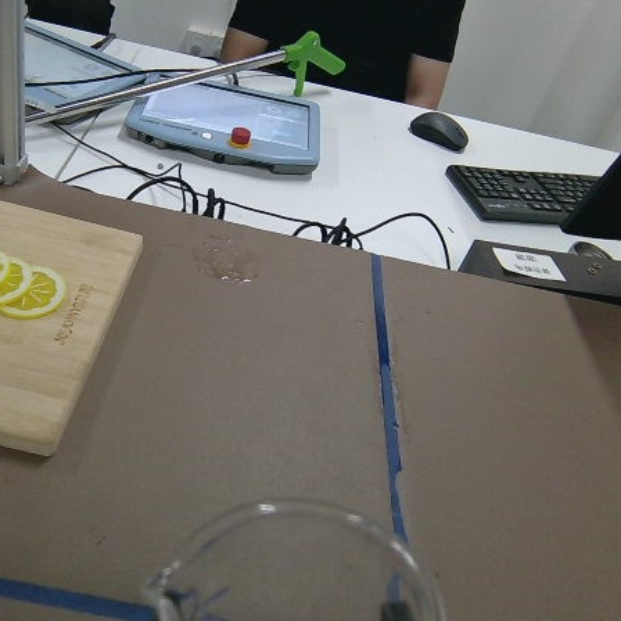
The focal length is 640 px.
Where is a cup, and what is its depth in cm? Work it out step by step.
Position in the image: (283, 559)
Opposite edges: (172, 560), (415, 560)
Apparent size = 415 - 172 = 243 px
Actual size ≈ 15.3 cm
Depth = focal length * actual size / apparent size = 640 * 15.3 / 243 = 40.3 cm
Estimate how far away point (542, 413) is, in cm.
54.0
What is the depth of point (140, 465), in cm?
43.1
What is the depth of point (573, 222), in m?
0.698
